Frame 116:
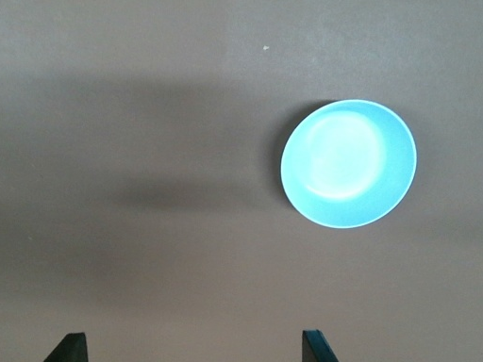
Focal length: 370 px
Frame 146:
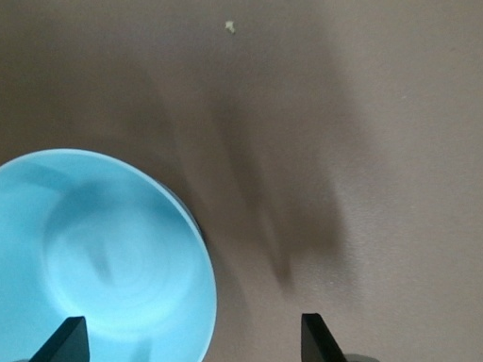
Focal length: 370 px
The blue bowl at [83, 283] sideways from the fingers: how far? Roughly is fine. left by 0.06 meters
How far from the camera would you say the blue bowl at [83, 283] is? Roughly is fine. 0.19 meters
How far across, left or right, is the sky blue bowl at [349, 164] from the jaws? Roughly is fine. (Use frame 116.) right by 0.14 meters
